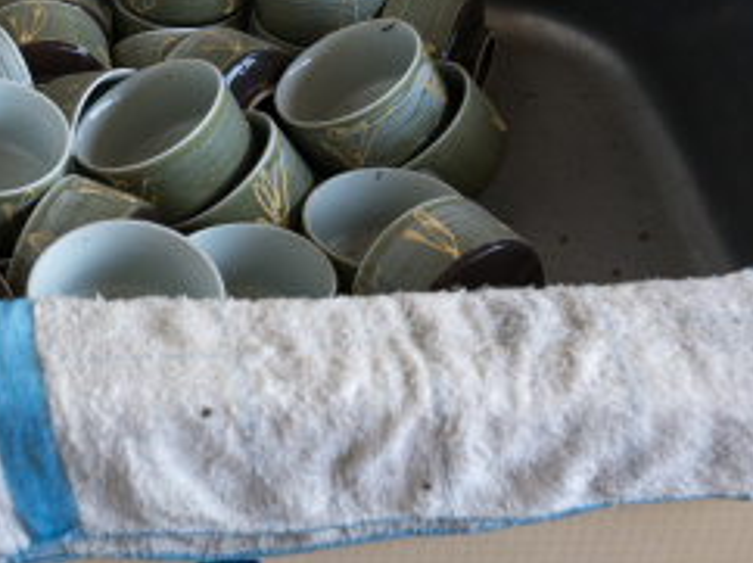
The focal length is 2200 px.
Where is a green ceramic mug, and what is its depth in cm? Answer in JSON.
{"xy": [126, 265], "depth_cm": 95.1}
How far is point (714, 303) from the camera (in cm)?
83.2
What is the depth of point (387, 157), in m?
1.040
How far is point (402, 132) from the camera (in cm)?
103.5
